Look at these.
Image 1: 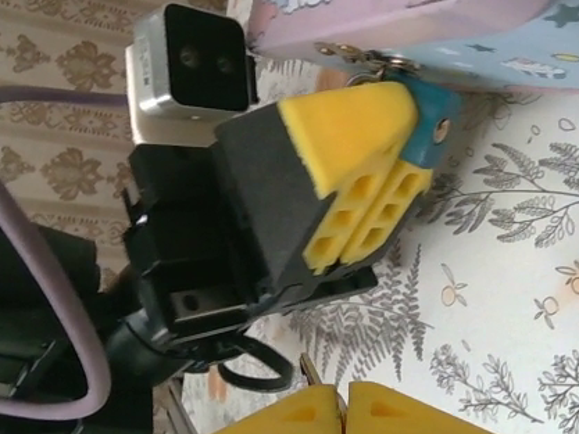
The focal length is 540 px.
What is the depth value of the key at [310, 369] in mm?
Along the camera's viewing axis, the key at [310, 369] is 324 millimeters out.
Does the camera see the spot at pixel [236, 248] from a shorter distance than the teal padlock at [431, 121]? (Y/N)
N.
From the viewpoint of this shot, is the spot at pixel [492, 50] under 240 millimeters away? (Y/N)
Y.
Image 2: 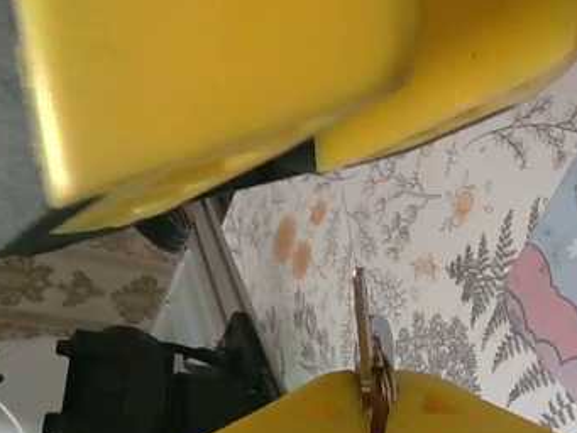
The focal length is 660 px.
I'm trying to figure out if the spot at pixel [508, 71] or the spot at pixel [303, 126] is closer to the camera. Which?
Checking the spot at pixel [508, 71] against the spot at pixel [303, 126], the one with less depth is the spot at pixel [303, 126].
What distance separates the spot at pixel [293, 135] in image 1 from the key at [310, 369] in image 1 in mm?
The direct distance between the spot at pixel [293, 135] in image 1 and the key at [310, 369] in image 1 works out to 198 millimeters.
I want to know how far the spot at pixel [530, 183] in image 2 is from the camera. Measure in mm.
In camera coordinates, the spot at pixel [530, 183] in image 2 has a depth of 308 millimeters.
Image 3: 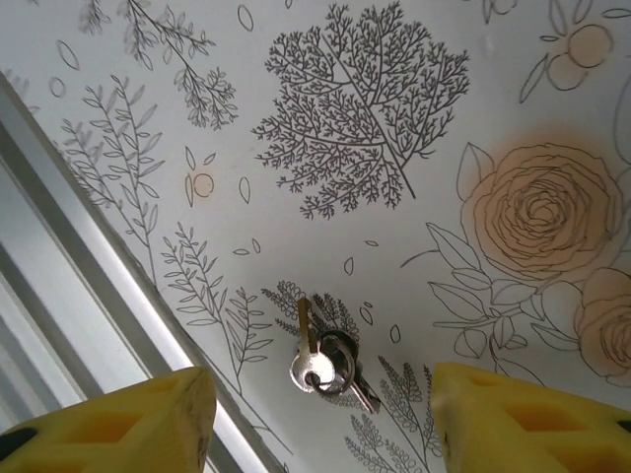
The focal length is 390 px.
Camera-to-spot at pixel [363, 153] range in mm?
Measured from the camera, the spot at pixel [363, 153] is 111 millimeters away.
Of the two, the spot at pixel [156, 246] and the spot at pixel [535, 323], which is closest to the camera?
Between the spot at pixel [156, 246] and the spot at pixel [535, 323], the one that comes first in depth is the spot at pixel [535, 323].
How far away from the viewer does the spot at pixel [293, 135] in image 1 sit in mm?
Seen from the camera, the spot at pixel [293, 135] in image 1 lies at a depth of 164 millimeters.
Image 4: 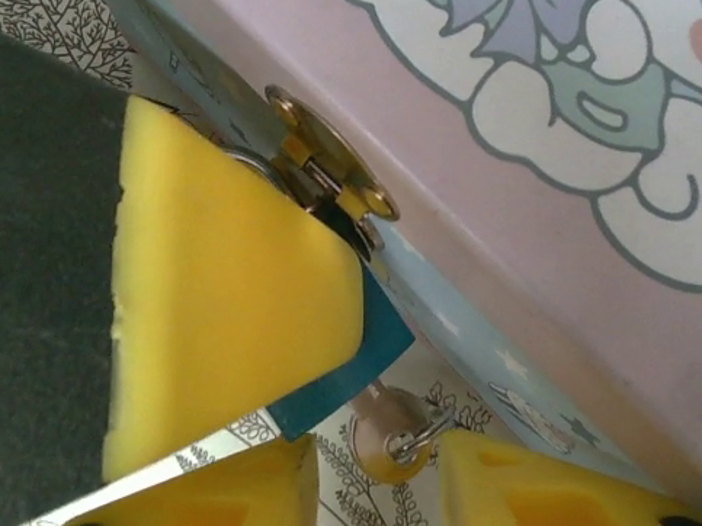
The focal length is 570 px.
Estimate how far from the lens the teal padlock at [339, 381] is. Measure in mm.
The z-distance from the camera to the teal padlock at [339, 381] is 79 millimeters.
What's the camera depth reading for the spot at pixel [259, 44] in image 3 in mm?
Along the camera's viewing axis, the spot at pixel [259, 44] in image 3 is 114 millimeters out.
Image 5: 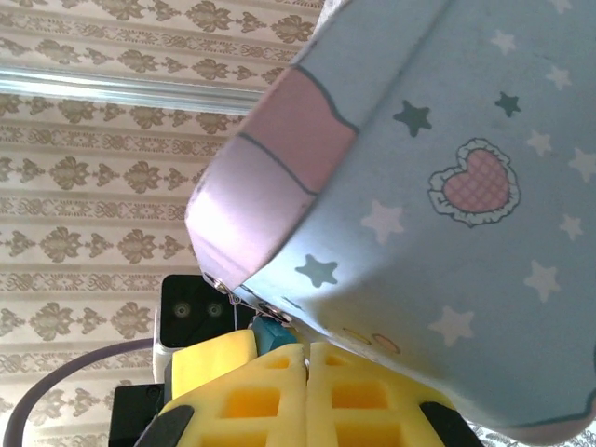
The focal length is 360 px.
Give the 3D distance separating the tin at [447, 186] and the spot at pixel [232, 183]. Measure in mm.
The spot at pixel [232, 183] lies at a distance from the tin at [447, 186] of about 37 millimeters.
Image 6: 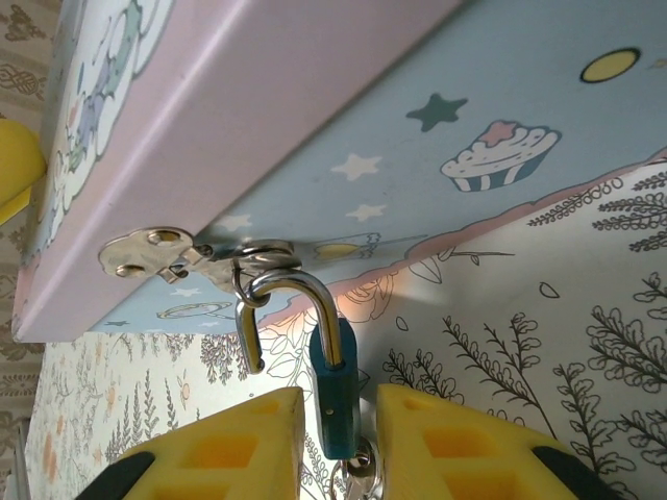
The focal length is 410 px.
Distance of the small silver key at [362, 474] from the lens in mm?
The z-distance from the camera to the small silver key at [362, 474] is 107 millimeters.
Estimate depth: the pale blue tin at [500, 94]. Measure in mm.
The distance between the lens and the pale blue tin at [500, 94] is 50 millimeters.
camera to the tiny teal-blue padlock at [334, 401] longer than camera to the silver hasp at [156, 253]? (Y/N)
Y.
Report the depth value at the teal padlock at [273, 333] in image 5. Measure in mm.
The estimated depth of the teal padlock at [273, 333] in image 5 from the camera is 114 millimeters.
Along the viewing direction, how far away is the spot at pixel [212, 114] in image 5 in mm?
The distance from the camera to the spot at pixel [212, 114] in image 5 is 795 millimeters.
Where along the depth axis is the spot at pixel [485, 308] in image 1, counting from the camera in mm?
The distance between the camera and the spot at pixel [485, 308] in image 1 comes out to 192 millimeters.
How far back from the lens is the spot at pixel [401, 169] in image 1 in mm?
From the lens, the spot at pixel [401, 169] in image 1 is about 170 millimeters away.
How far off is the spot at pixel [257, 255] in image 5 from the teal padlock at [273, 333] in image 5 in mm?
Straight-line distance, the teal padlock at [273, 333] in image 5 to the spot at pixel [257, 255] in image 5: 57 millimeters.
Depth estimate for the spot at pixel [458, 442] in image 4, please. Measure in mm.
From where the picture was taken, the spot at pixel [458, 442] in image 4 is about 85 millimeters away.
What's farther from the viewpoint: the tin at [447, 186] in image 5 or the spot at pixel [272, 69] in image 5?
Between the tin at [447, 186] in image 5 and the spot at pixel [272, 69] in image 5, the greater distance from the camera belongs to the spot at pixel [272, 69] in image 5.
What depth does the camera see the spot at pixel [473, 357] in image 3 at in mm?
The camera sees the spot at pixel [473, 357] in image 3 at a depth of 112 millimeters.
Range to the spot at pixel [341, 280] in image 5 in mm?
Relative to the camera, the spot at pixel [341, 280] in image 5 sits at a depth of 65 millimeters.
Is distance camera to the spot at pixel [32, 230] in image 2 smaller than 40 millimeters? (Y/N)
N.
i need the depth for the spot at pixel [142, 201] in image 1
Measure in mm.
From the look of it, the spot at pixel [142, 201] in image 1 is 190 millimeters from the camera.
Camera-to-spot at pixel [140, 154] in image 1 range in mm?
The camera depth at the spot at pixel [140, 154] in image 1 is 190 millimeters.
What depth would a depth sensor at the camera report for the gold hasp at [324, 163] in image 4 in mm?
The estimated depth of the gold hasp at [324, 163] in image 4 from the camera is 74 millimeters.
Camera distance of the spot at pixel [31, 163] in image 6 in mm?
The camera is separated from the spot at pixel [31, 163] in image 6 by 108 millimeters.
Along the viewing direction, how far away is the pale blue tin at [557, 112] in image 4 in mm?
The image puts the pale blue tin at [557, 112] in image 4 at a depth of 62 millimeters.
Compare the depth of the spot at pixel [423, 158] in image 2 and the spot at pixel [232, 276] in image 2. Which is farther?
Of the spot at pixel [423, 158] in image 2 and the spot at pixel [232, 276] in image 2, the one sitting further away is the spot at pixel [232, 276] in image 2.
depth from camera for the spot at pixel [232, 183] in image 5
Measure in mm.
The estimated depth of the spot at pixel [232, 183] in image 5 from the camera is 60 millimeters.
